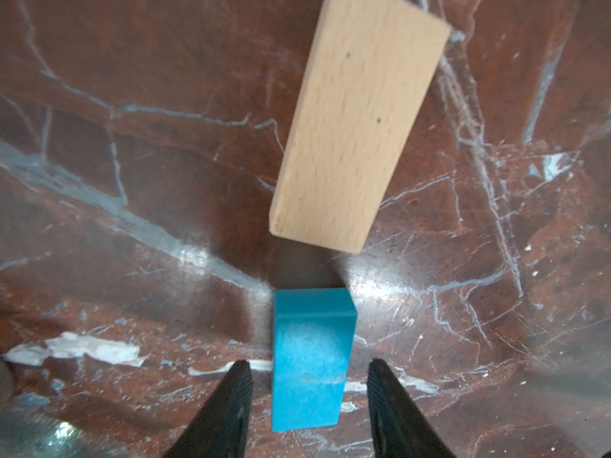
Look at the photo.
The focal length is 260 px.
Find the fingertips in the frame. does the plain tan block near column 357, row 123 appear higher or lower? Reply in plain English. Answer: The plain tan block near column 357, row 123 is higher in the frame.
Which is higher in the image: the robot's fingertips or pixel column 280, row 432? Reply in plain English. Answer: The robot's fingertips are higher in the image.
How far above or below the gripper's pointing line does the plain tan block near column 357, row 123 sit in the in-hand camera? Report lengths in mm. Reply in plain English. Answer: From the hand camera's perspective, the plain tan block near column 357, row 123 is offset from the gripper centerline by 81 mm up.
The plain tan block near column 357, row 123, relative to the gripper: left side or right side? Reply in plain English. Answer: The plain tan block near column 357, row 123 lies to the gripper's right.
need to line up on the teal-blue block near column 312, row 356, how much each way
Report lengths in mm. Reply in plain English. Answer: To aim the arm at the teal-blue block near column 312, row 356, jog it 1 mm right and 6 mm up.
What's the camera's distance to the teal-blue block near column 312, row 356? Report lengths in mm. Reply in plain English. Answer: The distance between the lens and the teal-blue block near column 312, row 356 is 94 mm.
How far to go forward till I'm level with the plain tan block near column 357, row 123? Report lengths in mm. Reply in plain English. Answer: Depth-wise, along the approach, the plain tan block near column 357, row 123 lies in front of the fingers by 7 mm.
